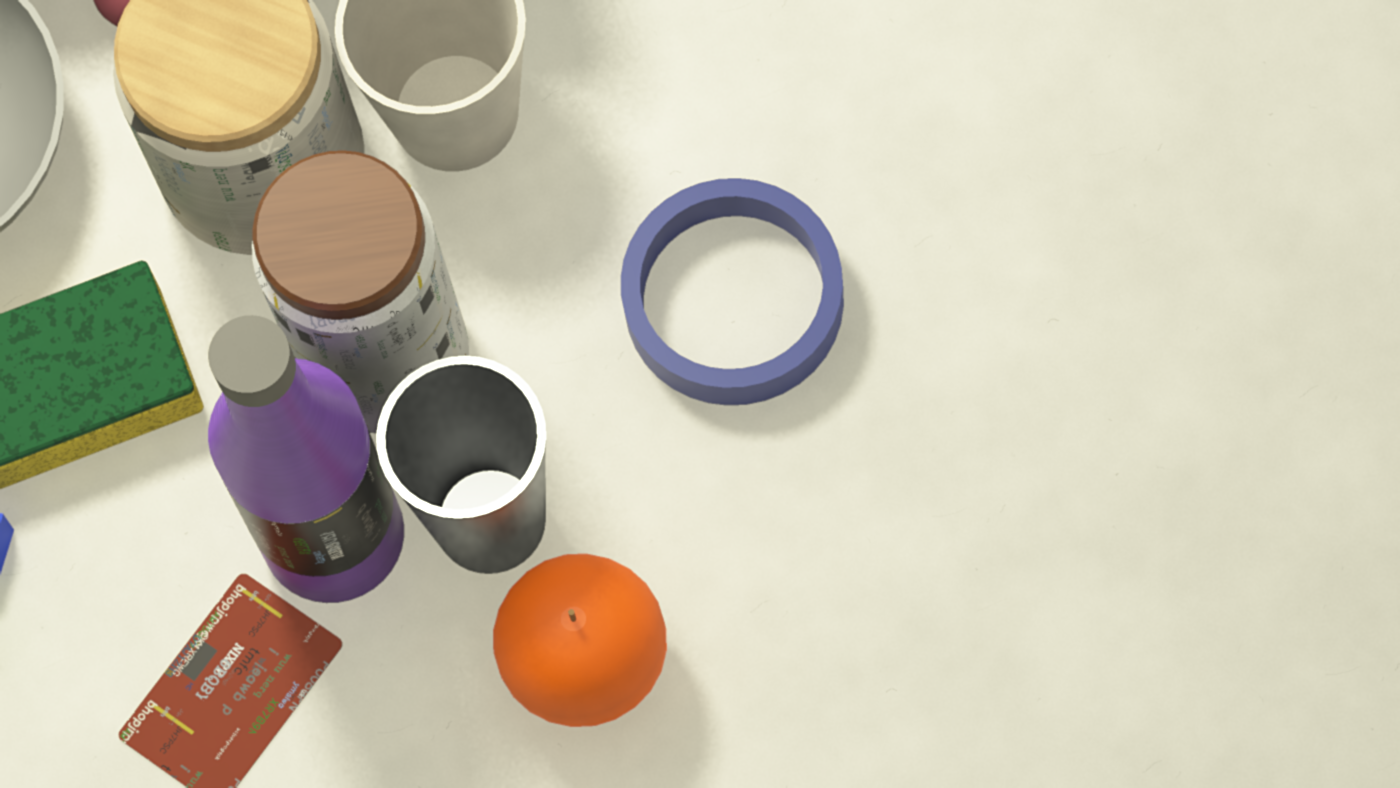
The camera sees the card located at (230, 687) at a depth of 1.84 meters.
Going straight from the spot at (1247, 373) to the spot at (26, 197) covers 0.51 meters.
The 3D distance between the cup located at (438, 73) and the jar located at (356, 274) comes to 0.21 meters.
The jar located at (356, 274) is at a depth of 1.73 meters.
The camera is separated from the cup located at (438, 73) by 1.92 meters.
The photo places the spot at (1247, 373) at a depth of 1.86 meters.
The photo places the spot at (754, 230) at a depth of 1.89 meters.
